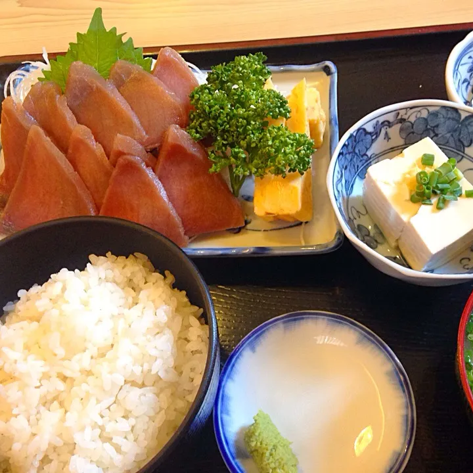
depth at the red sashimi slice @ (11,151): 38.4 cm.
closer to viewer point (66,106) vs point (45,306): Point (45,306).
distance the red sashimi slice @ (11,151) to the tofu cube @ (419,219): 24.6 cm.
